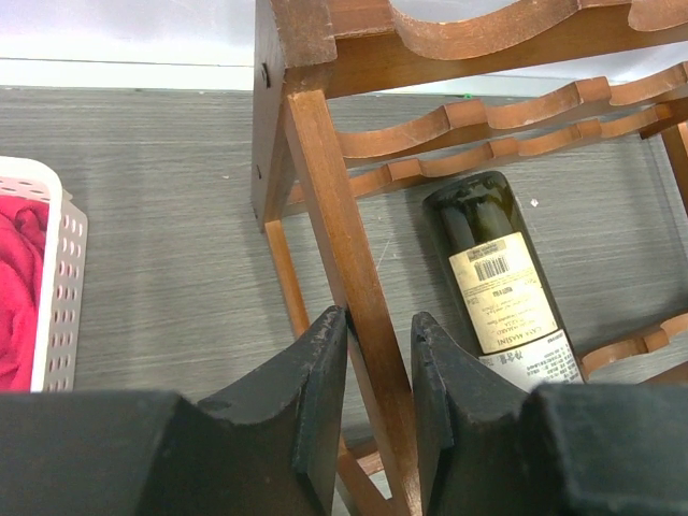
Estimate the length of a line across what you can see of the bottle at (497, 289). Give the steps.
Real size ~ 6.8 cm
Endpoints: (458, 303), (543, 273)
Size in the image = sqrt((543 - 458)**2 + (303 - 273)**2) = 90 px
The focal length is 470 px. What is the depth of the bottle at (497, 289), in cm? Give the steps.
Depth = focal length * real size / size in the image = 470 * 6.8 / 90 = 35.5 cm
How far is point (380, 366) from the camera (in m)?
0.135
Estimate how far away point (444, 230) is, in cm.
36.4
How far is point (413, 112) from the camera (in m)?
0.424
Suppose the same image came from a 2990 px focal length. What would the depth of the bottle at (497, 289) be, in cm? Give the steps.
Depth = focal length * real size / size in the image = 2990 * 6.8 / 90 = 225.9 cm
